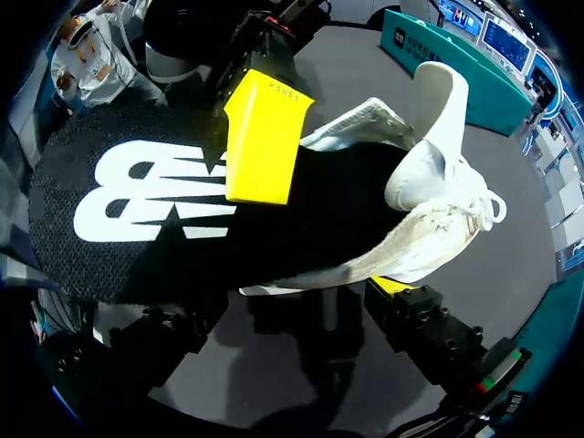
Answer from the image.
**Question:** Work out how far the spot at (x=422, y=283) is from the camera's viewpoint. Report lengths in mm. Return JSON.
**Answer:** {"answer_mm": 156}

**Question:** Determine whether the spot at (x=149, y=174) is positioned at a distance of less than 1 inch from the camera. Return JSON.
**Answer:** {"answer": false}

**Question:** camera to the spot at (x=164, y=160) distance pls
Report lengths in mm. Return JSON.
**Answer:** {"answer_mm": 40}

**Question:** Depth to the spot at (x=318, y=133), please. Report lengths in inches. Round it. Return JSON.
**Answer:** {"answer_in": 4}

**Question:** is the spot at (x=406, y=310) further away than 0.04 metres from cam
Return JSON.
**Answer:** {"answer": true}

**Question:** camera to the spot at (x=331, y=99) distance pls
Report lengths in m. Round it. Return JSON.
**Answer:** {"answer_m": 0.27}

